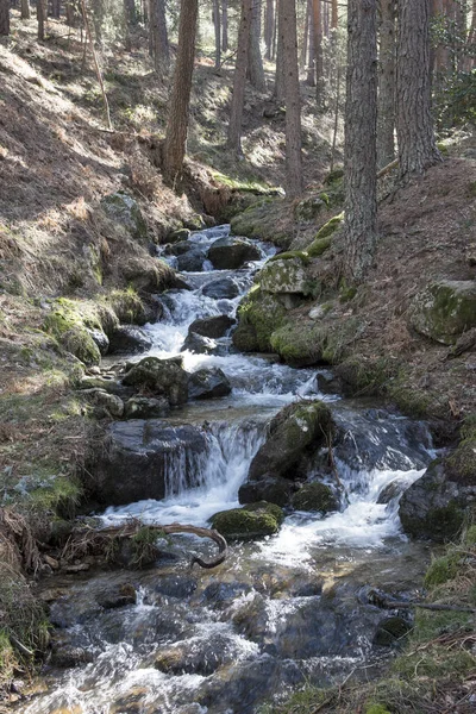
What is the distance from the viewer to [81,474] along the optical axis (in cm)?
732

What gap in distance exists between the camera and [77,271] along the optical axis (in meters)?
12.2

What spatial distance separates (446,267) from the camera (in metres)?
9.88

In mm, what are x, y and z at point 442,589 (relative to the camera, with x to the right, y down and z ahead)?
(1359, 1549, 4371)

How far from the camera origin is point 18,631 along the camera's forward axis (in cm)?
491

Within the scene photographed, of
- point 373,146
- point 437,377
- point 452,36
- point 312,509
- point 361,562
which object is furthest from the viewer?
point 452,36

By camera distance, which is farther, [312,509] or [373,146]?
[373,146]

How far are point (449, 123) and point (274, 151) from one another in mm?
10078

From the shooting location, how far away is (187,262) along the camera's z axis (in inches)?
619

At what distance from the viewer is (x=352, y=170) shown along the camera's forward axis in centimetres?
1070

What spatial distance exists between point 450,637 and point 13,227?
10.3 meters

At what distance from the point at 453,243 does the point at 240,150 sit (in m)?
15.8

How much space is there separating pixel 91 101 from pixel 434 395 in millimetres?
16611

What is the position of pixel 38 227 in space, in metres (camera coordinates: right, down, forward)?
(-3.70, -2.39, 12.17)

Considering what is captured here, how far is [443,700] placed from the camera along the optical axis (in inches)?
117

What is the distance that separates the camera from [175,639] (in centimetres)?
517

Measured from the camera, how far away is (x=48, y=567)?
19.7ft

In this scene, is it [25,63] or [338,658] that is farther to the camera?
[25,63]

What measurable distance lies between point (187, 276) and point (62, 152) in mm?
4351

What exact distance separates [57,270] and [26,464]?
221 inches

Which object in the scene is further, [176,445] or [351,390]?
[351,390]

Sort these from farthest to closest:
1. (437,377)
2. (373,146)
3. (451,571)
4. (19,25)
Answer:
(19,25)
(373,146)
(437,377)
(451,571)

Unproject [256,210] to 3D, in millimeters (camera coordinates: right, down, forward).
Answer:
(540, -4299, 19203)
